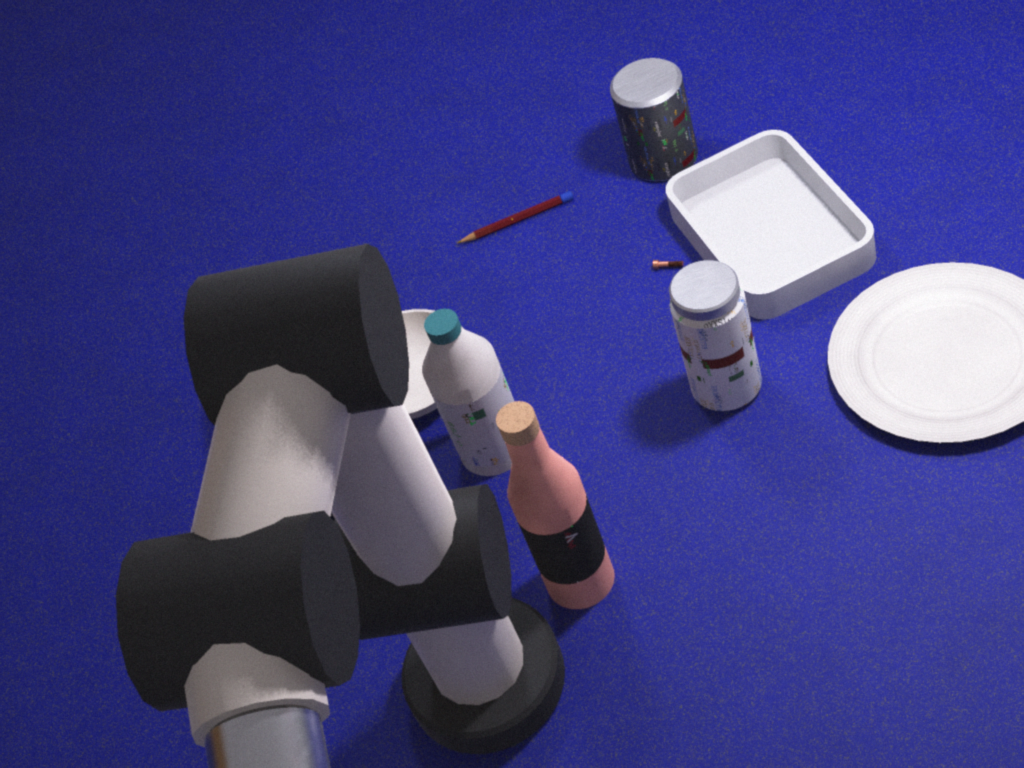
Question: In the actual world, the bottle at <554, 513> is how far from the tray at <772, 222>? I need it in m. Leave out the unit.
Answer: 0.48

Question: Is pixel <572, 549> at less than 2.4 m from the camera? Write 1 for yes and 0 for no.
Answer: 1

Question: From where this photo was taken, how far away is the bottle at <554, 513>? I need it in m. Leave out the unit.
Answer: 1.24

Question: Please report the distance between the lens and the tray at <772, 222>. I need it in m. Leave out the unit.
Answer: 1.56

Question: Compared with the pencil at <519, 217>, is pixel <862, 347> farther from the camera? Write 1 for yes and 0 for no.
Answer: 0

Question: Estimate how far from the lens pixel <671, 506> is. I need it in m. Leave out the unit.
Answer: 1.38

